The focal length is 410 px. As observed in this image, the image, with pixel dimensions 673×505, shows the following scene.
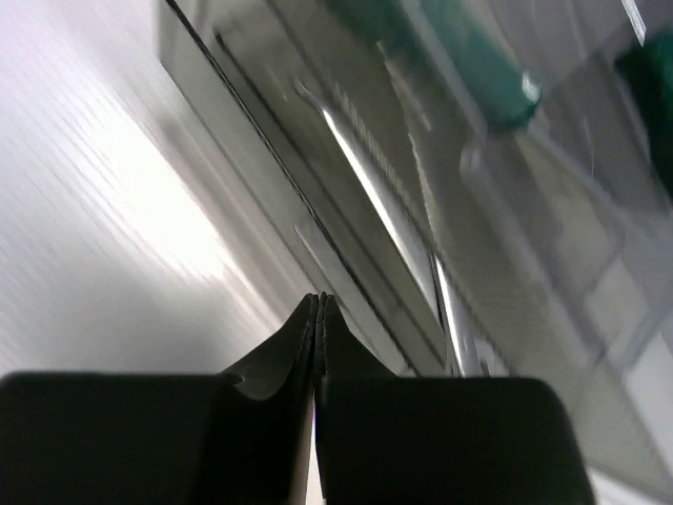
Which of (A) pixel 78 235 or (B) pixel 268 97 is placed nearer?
(A) pixel 78 235

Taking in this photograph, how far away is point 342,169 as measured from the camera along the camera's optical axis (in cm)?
25.6

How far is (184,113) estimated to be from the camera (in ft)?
0.733

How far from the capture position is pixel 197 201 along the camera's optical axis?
0.226 m

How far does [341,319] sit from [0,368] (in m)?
0.178

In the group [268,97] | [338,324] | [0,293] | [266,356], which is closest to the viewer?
[266,356]

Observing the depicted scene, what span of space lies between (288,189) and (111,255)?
0.334 ft

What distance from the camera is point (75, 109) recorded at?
8.01 inches

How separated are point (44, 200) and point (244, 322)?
11.7 cm

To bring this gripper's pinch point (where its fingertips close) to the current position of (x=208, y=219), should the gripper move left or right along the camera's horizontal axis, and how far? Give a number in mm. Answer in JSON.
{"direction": "left", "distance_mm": 65}

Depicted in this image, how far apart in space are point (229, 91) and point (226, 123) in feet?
0.061

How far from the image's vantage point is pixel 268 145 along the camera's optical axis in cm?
24.1

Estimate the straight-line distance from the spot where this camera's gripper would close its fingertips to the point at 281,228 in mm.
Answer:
105

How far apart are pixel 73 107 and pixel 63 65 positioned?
2.1cm

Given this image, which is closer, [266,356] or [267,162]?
[266,356]

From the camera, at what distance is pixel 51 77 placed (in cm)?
20.0

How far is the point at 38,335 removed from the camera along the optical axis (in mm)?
197

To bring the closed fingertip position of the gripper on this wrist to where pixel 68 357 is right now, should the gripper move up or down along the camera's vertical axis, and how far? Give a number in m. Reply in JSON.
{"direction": "down", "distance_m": 0.032}

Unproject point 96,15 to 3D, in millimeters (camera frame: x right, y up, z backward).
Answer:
(-123, 124, -207)

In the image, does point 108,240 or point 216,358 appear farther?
point 216,358

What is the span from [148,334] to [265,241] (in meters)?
0.080

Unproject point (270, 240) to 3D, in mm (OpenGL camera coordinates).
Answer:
(-39, 11, -242)

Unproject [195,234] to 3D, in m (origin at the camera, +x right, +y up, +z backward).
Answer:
(-0.078, 0.014, -0.226)

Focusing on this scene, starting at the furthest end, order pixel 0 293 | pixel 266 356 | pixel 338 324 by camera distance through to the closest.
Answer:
1. pixel 0 293
2. pixel 338 324
3. pixel 266 356

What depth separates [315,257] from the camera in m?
0.253

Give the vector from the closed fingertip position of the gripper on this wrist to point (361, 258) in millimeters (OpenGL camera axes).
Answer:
(22, 17, -114)

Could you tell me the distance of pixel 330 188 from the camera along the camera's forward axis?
25.4 centimetres
